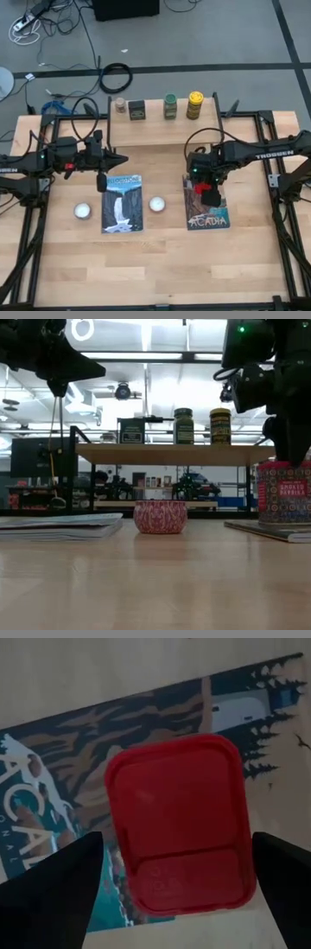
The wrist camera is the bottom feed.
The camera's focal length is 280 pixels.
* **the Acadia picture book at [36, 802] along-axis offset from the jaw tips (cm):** 8.1
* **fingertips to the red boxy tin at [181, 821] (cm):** 1.3
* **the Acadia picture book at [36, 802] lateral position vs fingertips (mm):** left 88
